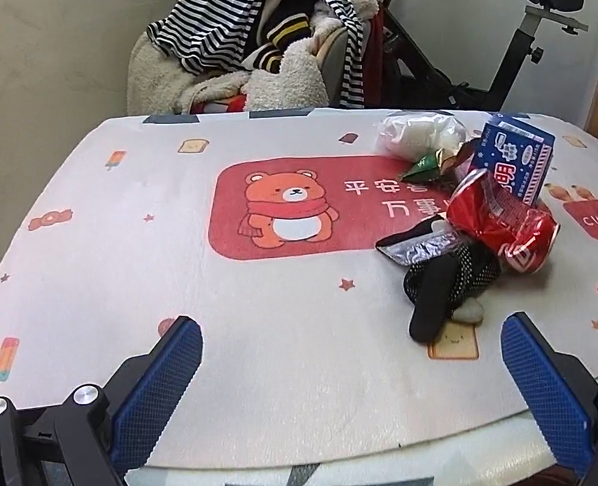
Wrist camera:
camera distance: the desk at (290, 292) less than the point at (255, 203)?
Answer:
Yep.
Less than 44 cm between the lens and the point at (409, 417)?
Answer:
Yep.
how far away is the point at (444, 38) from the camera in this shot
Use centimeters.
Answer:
About 119 cm.
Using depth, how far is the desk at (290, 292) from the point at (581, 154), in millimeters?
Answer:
About 549 mm.
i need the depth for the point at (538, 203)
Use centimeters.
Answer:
About 37 cm.
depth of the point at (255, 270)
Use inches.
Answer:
About 12 in.
